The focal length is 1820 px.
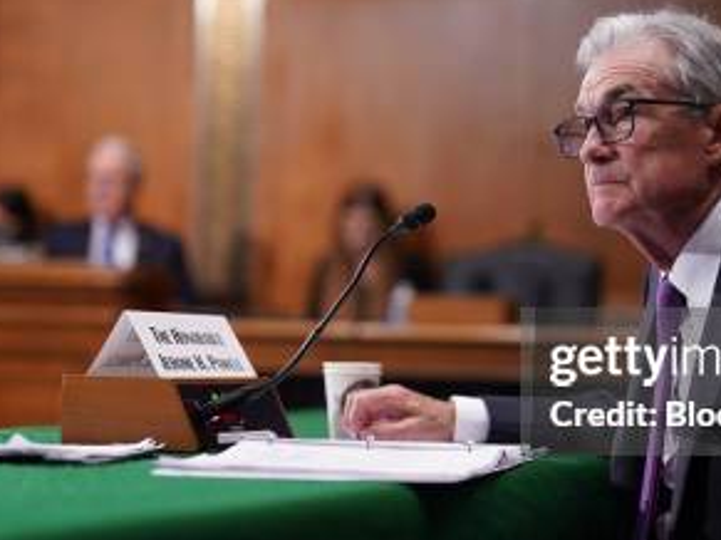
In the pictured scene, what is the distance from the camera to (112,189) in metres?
6.89

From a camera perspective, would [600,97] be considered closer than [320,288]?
Yes

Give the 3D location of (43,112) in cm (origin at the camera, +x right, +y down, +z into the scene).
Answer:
(-138, -68, 792)

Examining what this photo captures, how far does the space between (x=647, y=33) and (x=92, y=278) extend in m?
2.60

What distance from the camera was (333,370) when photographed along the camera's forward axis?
2271 mm

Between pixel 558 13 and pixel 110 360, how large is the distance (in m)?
5.47

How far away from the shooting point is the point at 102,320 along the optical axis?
4.43m

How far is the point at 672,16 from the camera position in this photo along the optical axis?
6.99 feet

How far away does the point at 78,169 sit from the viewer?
7.82 m

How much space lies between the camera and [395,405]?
2.16 metres

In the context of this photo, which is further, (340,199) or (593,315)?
(340,199)

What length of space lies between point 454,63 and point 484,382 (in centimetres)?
254

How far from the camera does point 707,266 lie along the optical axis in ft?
6.68

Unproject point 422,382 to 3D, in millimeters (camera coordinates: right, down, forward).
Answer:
(163, 297, 4815)

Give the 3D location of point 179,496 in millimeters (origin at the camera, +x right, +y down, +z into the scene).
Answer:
(-144, 181, 1464)

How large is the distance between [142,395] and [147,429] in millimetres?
37

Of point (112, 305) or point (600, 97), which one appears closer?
point (600, 97)

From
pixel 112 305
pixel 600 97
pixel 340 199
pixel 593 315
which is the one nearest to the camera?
pixel 600 97

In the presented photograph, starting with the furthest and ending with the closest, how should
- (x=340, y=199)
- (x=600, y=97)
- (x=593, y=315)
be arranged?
(x=340, y=199)
(x=593, y=315)
(x=600, y=97)

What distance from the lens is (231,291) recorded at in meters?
7.59

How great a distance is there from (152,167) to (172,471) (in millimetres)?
6129

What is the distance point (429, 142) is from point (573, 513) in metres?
5.39

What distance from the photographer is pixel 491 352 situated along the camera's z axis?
206 inches
